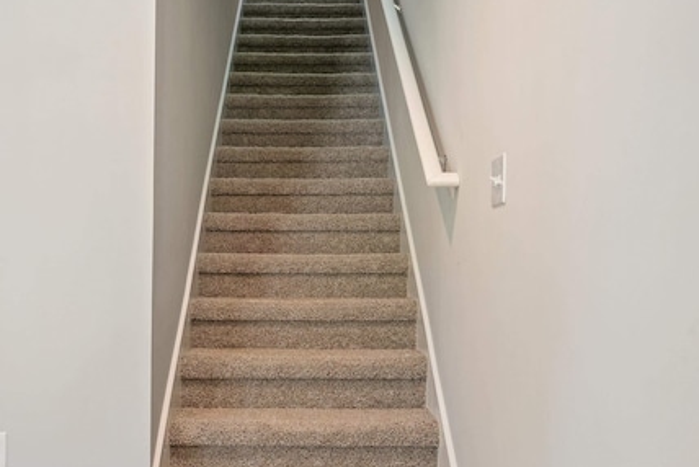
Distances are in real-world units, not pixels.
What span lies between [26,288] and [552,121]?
4.77 ft

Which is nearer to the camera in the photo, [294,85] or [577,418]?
[577,418]

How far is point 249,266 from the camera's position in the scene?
9.16 ft

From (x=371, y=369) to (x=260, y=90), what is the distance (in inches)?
92.7

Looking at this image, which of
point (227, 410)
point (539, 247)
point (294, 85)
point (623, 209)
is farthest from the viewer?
point (294, 85)

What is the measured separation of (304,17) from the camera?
16.5ft

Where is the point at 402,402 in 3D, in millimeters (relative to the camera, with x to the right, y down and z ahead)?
(185, 594, 2347)

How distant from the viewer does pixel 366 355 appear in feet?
8.00

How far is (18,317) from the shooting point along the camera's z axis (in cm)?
185

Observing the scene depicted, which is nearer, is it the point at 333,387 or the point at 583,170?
the point at 583,170

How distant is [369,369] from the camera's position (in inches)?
92.0

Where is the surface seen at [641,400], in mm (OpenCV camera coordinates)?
(397, 230, 940)

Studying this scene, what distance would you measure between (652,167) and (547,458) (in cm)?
60

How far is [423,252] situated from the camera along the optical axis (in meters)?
2.51

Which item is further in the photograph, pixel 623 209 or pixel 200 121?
pixel 200 121

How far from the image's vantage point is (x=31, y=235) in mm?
1864

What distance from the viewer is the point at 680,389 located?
2.79 ft

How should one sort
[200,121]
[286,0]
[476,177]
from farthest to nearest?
[286,0] > [200,121] > [476,177]

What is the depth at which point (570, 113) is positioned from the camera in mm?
1212

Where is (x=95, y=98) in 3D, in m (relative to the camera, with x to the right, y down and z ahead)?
(-0.73, -0.39, 1.91)

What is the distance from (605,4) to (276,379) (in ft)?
5.38

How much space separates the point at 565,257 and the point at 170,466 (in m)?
1.45

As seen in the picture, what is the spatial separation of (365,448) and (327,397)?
272 mm
